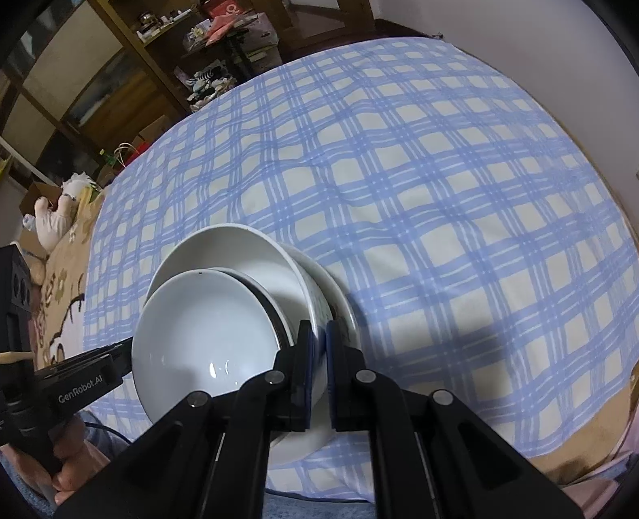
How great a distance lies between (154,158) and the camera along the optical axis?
0.40 m

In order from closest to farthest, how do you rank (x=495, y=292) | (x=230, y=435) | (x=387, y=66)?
(x=230, y=435) < (x=495, y=292) < (x=387, y=66)

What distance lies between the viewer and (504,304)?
0.488 feet

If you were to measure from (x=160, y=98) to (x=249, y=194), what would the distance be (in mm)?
1389

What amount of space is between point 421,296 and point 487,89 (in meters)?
0.33

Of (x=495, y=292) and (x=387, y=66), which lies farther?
(x=387, y=66)

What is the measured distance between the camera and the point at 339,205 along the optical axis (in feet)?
0.72

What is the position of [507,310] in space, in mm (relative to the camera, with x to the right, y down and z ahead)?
(143, 38, 146)

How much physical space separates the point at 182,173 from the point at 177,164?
38mm

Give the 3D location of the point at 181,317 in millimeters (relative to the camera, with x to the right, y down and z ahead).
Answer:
(-86, 36, 135)

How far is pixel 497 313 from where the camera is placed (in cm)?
14.8

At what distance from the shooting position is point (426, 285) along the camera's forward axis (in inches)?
6.88

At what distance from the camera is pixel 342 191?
0.23 m

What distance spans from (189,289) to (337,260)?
11.8cm

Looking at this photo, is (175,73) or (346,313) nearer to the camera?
(346,313)

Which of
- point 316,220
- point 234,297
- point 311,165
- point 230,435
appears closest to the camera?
point 230,435

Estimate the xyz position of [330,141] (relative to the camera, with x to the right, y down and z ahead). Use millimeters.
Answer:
(12, -130, 254)

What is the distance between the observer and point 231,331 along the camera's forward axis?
134 millimetres

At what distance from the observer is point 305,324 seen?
112 millimetres

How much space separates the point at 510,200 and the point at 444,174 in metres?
0.07

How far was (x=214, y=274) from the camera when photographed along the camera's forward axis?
4.81 inches

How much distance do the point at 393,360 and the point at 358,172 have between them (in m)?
0.17
